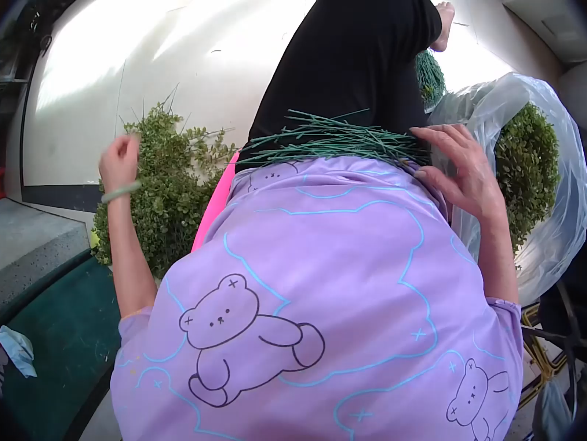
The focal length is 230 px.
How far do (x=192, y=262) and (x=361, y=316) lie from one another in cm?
13.4

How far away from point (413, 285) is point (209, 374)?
0.509 ft

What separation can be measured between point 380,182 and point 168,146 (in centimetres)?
68.8

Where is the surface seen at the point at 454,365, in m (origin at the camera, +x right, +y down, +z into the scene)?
(0.126, 0.115, 0.114)

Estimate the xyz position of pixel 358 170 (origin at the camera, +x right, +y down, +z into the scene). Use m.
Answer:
(0.073, -0.056, 0.243)

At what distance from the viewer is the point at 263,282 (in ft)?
0.489

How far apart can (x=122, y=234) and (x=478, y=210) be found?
1.527ft

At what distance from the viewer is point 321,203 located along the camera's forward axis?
20.2 centimetres

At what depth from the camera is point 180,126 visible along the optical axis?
683mm

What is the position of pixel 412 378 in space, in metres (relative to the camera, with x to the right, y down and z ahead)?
(0.078, 0.105, 0.106)

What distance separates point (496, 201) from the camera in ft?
0.613

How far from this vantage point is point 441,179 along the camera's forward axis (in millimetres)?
223

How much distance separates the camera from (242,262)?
0.159 m

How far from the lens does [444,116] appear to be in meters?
0.425

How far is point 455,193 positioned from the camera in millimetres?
212

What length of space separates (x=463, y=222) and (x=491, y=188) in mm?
240

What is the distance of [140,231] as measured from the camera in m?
0.662
